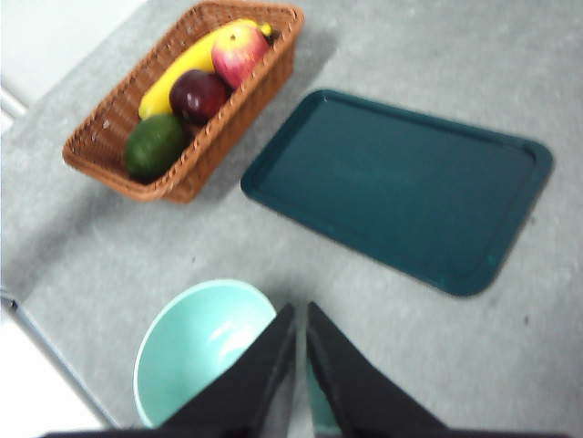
(1) I'd like the distance from the camera to the dark green avocado. Tell me briefly.
Solution: Approximately 17.5 inches.
(2) distance camera the dark purple fruit
Tell me briefly.
Solution: Roughly 18.3 inches from the viewpoint.
(3) distance from the spot at (404,31) to the red-orange fruit at (239,50)? Tell me briefly.
Solution: It comes to 7.9 inches.
(4) the depth at the spot at (544,248)? Tell me briefly.
Solution: 12.6 inches.
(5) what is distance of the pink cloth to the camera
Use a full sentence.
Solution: I'd need a view that shows the pink cloth, and this one doesn't.
(6) Where in the image can you see the brown wicker basket?
Solution: (105,137)
